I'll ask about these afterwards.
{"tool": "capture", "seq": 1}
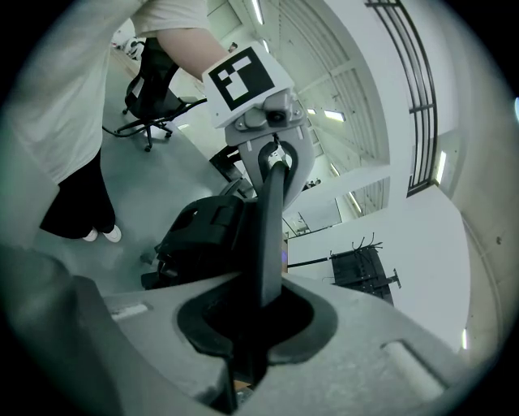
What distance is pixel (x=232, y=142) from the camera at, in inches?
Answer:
about 6.1 inches
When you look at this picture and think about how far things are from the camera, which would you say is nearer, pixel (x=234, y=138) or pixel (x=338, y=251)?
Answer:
pixel (x=234, y=138)
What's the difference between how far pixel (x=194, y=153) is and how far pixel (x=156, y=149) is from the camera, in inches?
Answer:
about 16.7 inches
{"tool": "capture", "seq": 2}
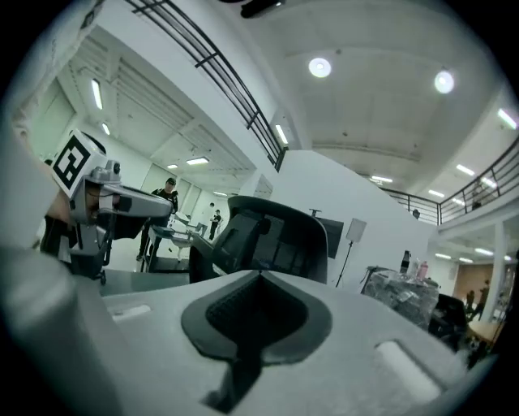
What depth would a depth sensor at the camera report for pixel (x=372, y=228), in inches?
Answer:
about 73.4 inches
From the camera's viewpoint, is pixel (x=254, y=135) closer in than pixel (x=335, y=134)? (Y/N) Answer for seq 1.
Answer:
Y
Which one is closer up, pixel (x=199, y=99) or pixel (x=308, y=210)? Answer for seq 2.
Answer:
pixel (x=199, y=99)
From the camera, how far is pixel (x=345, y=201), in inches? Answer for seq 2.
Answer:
about 91.0 inches
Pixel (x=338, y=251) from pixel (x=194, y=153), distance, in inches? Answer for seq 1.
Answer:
about 103.9 inches
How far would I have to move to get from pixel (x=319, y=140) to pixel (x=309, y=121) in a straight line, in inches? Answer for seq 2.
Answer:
about 43.4 inches
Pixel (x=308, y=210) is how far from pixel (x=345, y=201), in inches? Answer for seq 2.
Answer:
about 33.1 inches
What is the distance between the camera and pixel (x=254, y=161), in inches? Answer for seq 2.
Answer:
about 95.9 inches
